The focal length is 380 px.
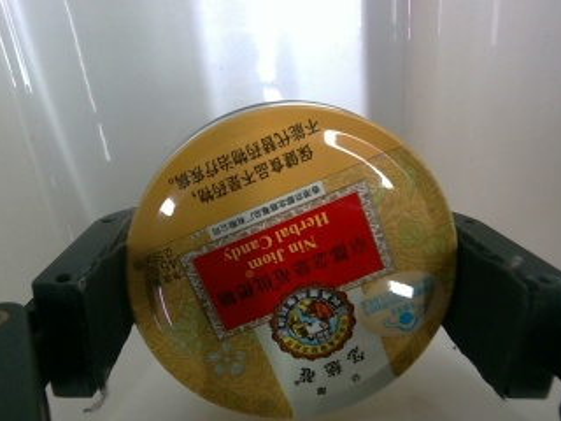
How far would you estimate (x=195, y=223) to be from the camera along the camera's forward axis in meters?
0.075

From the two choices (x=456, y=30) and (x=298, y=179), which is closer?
(x=298, y=179)

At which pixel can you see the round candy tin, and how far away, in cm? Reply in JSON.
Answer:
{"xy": [290, 264], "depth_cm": 7.8}

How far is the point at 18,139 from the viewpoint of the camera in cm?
13.3

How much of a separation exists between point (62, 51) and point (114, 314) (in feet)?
0.337

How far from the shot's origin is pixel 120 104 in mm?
137

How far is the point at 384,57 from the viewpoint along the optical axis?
0.508 feet

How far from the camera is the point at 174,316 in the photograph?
7.8cm

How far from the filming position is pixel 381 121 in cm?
16.3

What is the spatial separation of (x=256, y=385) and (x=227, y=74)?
109 mm

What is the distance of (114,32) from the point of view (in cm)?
13.0

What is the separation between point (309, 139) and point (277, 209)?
0.015m

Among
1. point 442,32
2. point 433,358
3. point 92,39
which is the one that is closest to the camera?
point 92,39

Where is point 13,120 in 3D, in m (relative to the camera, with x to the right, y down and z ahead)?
(-0.097, -0.033, 0.131)

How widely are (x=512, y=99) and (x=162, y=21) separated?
0.151 meters

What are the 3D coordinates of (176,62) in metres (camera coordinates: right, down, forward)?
(-0.038, -0.055, 0.137)

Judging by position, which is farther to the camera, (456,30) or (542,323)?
(456,30)

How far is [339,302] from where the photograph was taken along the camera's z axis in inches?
3.19
